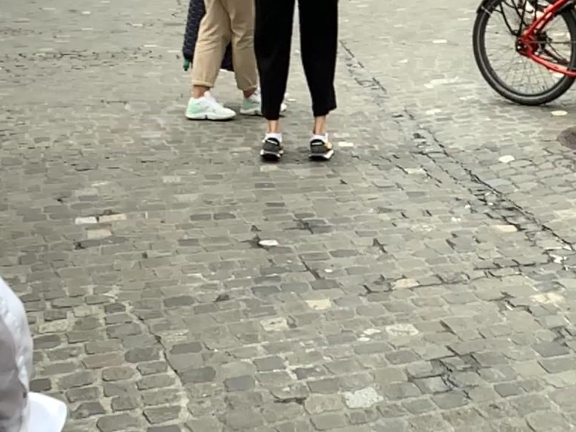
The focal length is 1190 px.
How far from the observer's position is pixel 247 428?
303cm

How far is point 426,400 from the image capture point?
10.3 feet

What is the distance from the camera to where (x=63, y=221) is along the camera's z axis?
4.74 m

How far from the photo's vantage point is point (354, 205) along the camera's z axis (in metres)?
4.85

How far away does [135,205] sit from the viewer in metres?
4.91

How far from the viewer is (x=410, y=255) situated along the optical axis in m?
4.26

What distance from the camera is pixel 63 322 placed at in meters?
3.74

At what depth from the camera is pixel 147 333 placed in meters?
3.64
